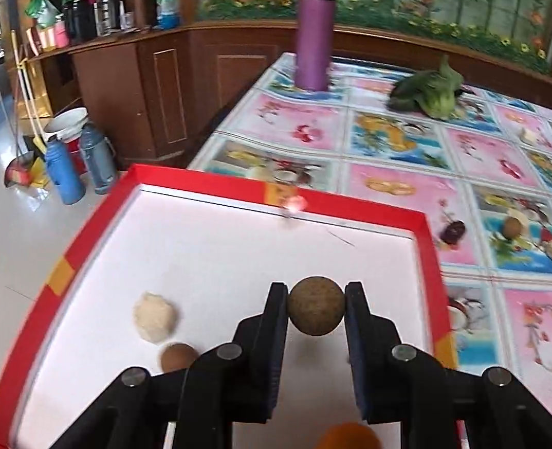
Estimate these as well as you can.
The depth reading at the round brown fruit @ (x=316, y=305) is 10.7 cm.
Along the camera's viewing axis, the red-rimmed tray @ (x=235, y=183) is 26.0 cm out.
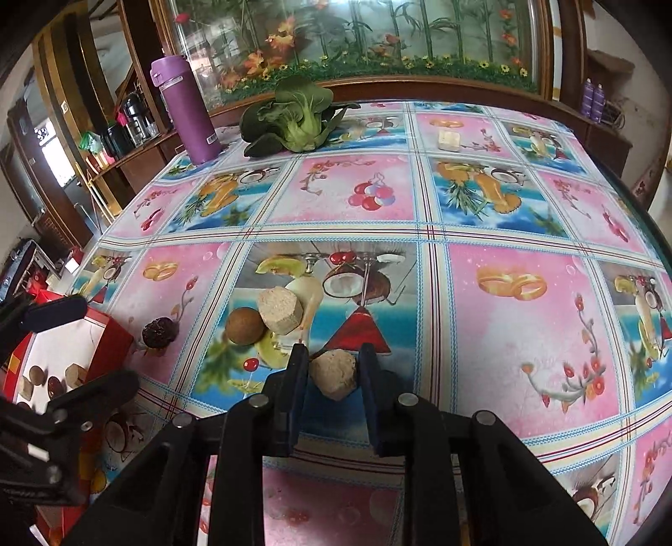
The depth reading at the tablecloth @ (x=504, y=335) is 11.8 cm.
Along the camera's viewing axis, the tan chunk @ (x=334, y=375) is 11.1 cm out.
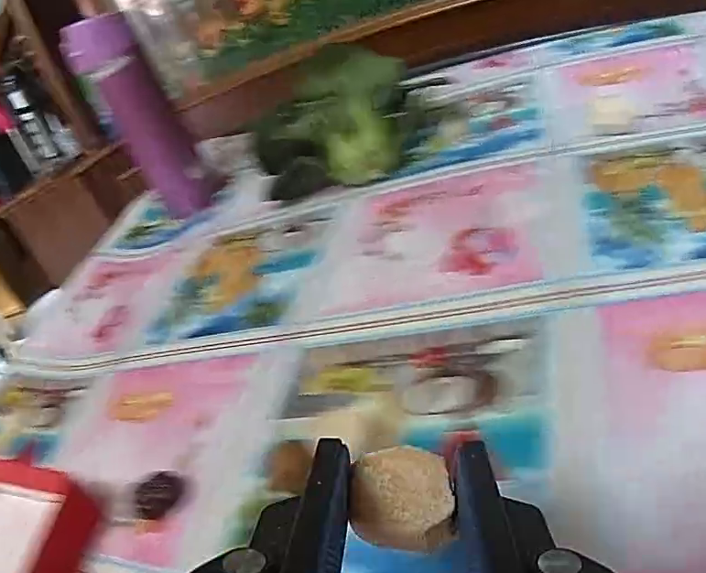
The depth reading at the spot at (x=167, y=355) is 34.0 cm.
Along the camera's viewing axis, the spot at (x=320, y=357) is 27.5 cm out.
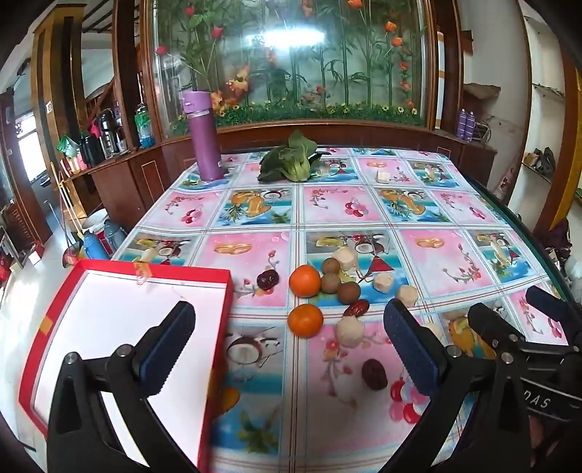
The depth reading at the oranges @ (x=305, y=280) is 21.9 cm.
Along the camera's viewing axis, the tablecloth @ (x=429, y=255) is 26.7 cm out.
